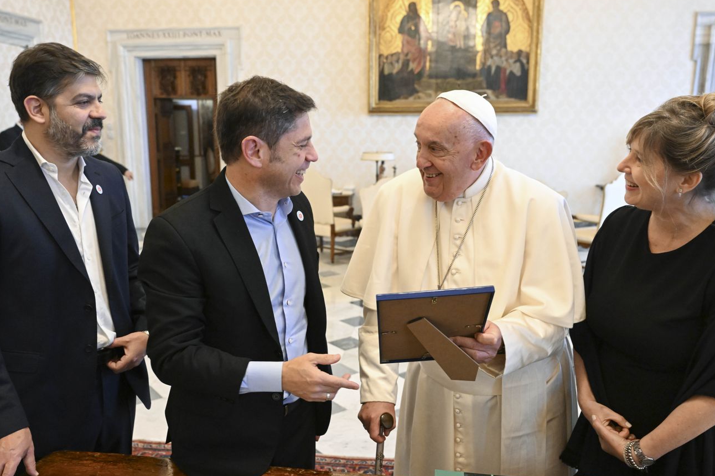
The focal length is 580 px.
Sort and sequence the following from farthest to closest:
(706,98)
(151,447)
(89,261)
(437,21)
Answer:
(437,21) > (151,447) > (89,261) > (706,98)

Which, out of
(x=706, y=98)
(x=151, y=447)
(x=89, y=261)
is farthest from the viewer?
(x=151, y=447)

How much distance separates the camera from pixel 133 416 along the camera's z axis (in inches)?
87.6

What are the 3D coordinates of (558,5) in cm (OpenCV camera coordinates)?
(312, -360, 916)

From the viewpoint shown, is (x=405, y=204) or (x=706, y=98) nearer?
(x=706, y=98)

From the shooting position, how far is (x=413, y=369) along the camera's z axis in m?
2.20

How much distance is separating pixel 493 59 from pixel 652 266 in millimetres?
8148

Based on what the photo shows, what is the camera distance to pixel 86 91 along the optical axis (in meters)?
1.97

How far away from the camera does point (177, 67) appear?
412 inches

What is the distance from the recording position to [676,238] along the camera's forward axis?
5.86 ft

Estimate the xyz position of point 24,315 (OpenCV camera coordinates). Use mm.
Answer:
(-1047, 244, 1813)

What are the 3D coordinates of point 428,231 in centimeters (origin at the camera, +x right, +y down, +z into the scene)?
(25, -2, 205)

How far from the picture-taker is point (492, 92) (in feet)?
31.1

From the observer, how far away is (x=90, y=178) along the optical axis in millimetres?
2056

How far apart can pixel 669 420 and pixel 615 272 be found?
0.47 meters

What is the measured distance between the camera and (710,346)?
1615 mm

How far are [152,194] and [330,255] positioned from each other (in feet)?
13.8

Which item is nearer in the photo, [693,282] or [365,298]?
[693,282]

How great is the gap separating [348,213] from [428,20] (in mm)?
3342

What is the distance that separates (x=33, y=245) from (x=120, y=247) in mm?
375

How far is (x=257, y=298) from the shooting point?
1569 mm

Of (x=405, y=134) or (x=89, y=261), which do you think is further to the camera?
(x=405, y=134)

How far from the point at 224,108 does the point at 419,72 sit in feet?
27.5
